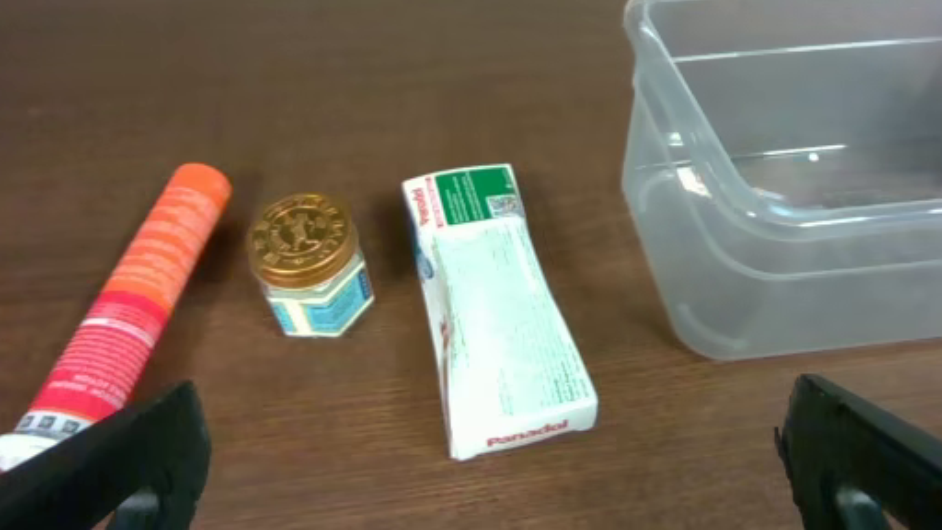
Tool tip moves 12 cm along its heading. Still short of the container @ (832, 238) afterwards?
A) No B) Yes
A
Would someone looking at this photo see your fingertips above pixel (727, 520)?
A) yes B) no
A
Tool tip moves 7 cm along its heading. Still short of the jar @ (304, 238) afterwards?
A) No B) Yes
B
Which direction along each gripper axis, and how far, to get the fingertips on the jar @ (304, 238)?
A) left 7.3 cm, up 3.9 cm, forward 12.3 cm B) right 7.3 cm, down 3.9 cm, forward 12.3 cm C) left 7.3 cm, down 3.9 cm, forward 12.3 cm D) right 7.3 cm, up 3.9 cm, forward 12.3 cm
C
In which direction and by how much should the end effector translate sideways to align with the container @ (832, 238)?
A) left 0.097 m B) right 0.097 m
B
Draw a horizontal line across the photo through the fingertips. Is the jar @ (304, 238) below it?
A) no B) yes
A
